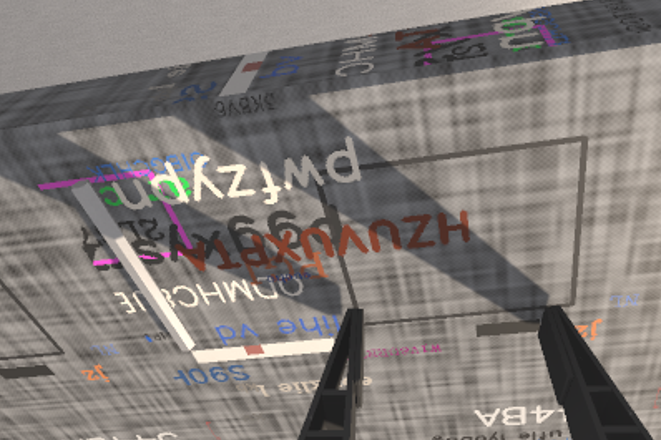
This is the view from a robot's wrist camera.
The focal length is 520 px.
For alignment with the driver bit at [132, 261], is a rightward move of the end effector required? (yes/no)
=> No
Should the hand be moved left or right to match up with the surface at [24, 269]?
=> Pretty sure it's left.
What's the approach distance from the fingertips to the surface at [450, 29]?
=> Something like 2.5 centimetres.
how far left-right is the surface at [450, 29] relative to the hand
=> 0.3 centimetres to the left to line up with the surface at [450, 29].
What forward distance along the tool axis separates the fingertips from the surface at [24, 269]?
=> About 0.7 centimetres, forward only.
